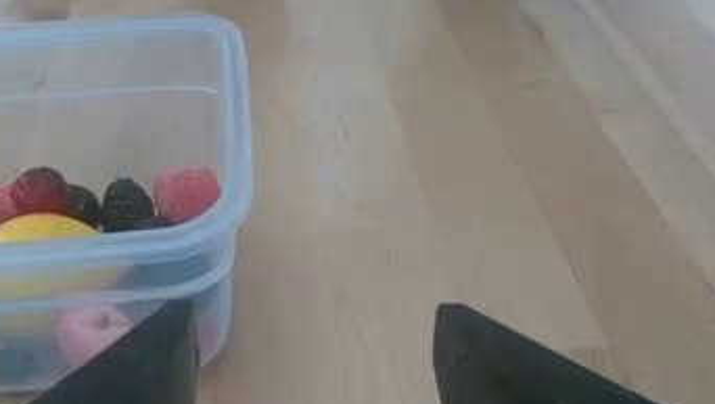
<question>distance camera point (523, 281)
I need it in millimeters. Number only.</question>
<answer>265</answer>
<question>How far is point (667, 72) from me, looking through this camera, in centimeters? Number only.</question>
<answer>37.9</answer>
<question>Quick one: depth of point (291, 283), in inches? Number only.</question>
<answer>10.2</answer>
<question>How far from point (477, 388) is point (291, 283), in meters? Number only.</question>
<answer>0.173</answer>
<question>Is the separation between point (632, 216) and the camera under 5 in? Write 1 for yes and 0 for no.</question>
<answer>0</answer>
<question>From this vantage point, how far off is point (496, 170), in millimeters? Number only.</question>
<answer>314</answer>
